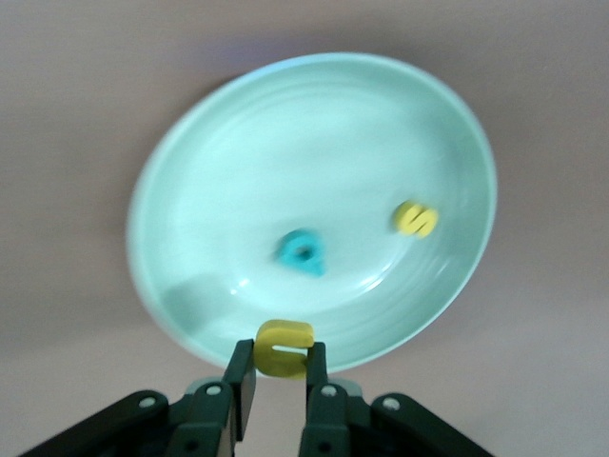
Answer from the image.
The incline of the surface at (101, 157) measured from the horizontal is 0 degrees.
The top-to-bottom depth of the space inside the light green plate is 2.0 cm.
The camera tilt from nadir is 31 degrees.
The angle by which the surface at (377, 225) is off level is 1 degree.
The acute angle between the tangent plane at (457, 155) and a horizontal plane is 34 degrees.
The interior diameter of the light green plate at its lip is 18.8 cm.
